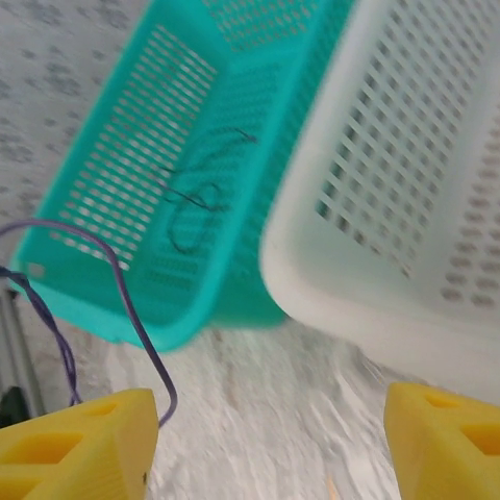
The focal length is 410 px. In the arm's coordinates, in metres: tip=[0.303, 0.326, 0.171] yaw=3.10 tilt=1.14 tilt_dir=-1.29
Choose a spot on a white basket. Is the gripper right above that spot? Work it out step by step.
White basket: pixel (404, 249)
Spot straight below the gripper: (446, 465)
Offset right in the image ≈ 0.013 m, ignoring height (the point only appears left of the landing spot because of the viewpoint)
Offset up in the image ≈ 0.103 m
Image right, in the arm's axes = (cos(yaw), sin(yaw)) = (cos(3.10), sin(3.10)) = (-0.999, 0.042)
Image up, in the arm's axes = (-sin(yaw), cos(yaw)) = (-0.042, -0.999)
Move = offset right · image right + offset up · image up = 0.013 · (-0.999, 0.042) + 0.103 · (-0.042, -0.999) = (-0.017, -0.102) m
Target = tip + move = (0.303, 0.326) + (-0.017, -0.102) = (0.286, 0.224) m
Distance to move = √((-0.017)² + (-0.102)²) = 0.103 m
Lined up (within 0.02 m)? 0.103 ≥ 0.02, so no
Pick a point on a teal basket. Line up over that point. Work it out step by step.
Teal basket: pixel (175, 164)
Spot straight below the gripper: (446, 465)
Offset right in the image ≈ -0.199 m
Offset up in the image ≈ 0.301 m
Image right, in the arm's axes = (cos(yaw), sin(yaw)) = (cos(3.10), sin(3.10)) = (-0.999, 0.042)
Image up, in the arm's axes = (-sin(yaw), cos(yaw)) = (-0.042, -0.999)
Move = offset right · image right + offset up · image up = -0.199 · (-0.999, 0.042) + 0.301 · (-0.042, -0.999) = (0.186, -0.309) m
Target = tip + move = (0.303, 0.326) + (0.186, -0.309) = (0.489, 0.017) m
Distance to move = √(0.186² + (-0.309)²) = 0.361 m
Lined up to begin with (within 0.02 m)? 0.361 ≥ 0.02, so no
